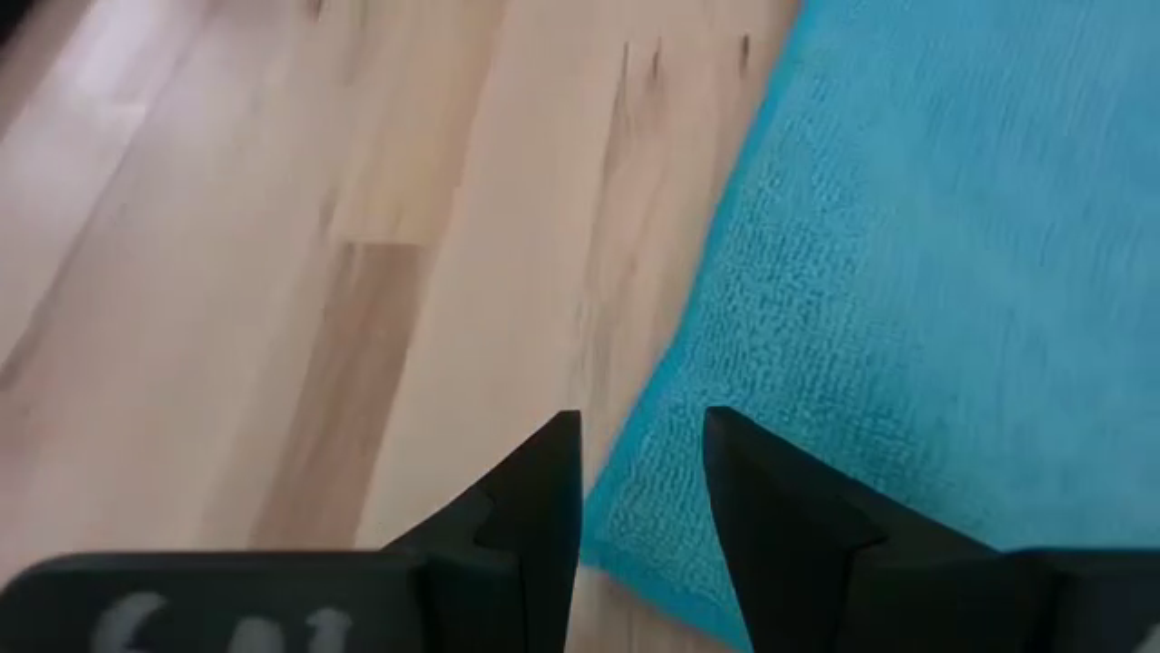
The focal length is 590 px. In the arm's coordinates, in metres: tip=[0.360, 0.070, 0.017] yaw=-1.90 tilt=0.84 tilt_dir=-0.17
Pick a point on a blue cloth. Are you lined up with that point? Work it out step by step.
Blue cloth: pixel (919, 325)
Spot straight below the gripper: (650, 467)
Gap right in the image ≈ 0.063 m
Gap up in the image ≈ 0.028 m
Image right, in the arm's axes = (cos(yaw), sin(yaw)) = (cos(-1.90), sin(-1.90)) = (-0.323, -0.946)
Image up, in the arm's axes = (-sin(yaw), cos(yaw)) = (0.946, -0.323)
Move = gap right × image right + gap up × image up = 0.063 × (-0.323, -0.946) + 0.028 × (0.946, -0.323) = (0.006, -0.069) m
New position = tip + move = (0.360, 0.070) + (0.006, -0.069) = (0.366, 0.001) m
Length of the move = √(0.006² + (-0.069)²) = 0.069 m
Lined up (within 0.02 m)? 0.069 ≥ 0.02, so no
